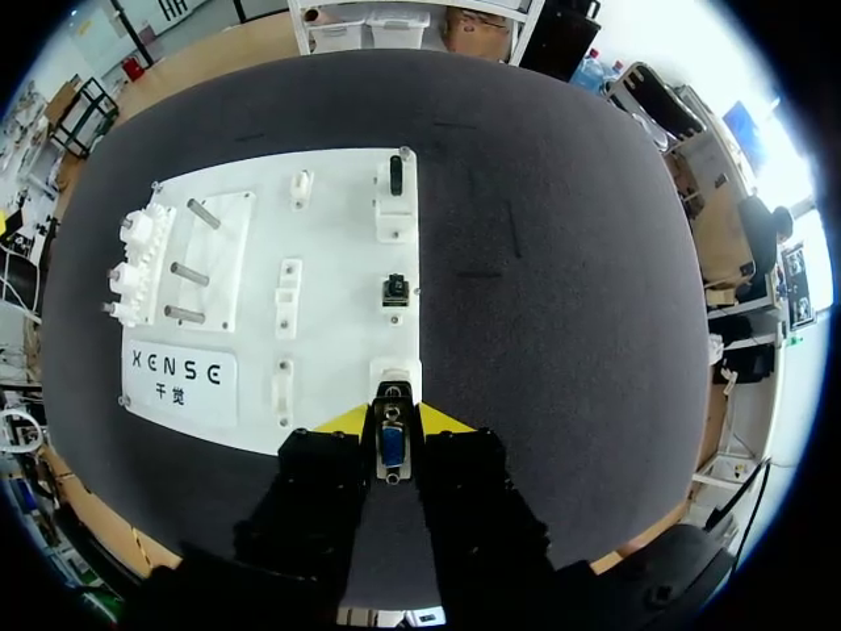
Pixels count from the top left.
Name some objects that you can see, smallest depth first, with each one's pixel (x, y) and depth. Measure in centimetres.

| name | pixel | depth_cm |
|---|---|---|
| metal peg | [171, 312] | 13.6 |
| metal peg | [176, 268] | 14.0 |
| metal peg | [193, 205] | 15.1 |
| black connector | [396, 164] | 15.7 |
| black connector | [396, 289] | 17.3 |
| white assembly board | [285, 291] | 18.7 |

